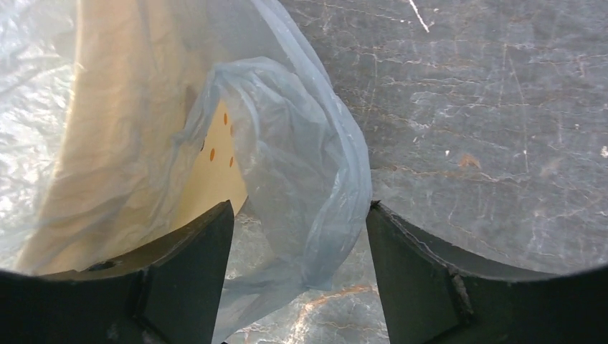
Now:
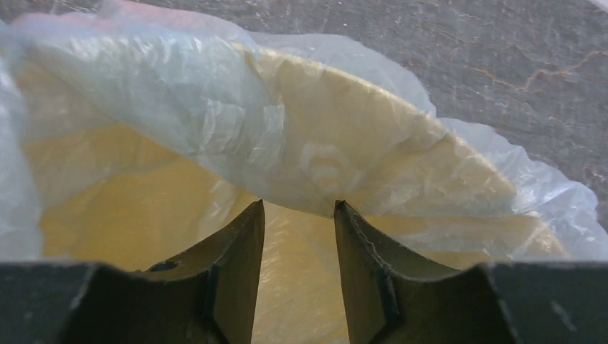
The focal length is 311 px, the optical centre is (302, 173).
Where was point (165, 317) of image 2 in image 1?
on the gripper
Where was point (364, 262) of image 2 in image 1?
on the gripper
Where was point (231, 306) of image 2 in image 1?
on the gripper
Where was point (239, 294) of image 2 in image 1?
on the gripper
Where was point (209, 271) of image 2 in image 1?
on the gripper
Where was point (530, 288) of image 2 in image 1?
on the gripper
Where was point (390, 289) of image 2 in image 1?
on the gripper
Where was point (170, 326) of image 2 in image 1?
on the gripper
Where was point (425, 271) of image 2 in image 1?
on the gripper
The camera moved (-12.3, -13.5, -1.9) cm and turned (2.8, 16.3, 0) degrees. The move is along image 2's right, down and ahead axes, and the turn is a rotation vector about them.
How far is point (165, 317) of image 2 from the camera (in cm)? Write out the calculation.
In image 1: it moves with the camera, so can't triangulate
Depth: about 4.9 cm
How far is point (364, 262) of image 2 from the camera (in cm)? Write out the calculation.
In image 1: it moves with the camera, so can't triangulate
Depth: about 8.3 cm
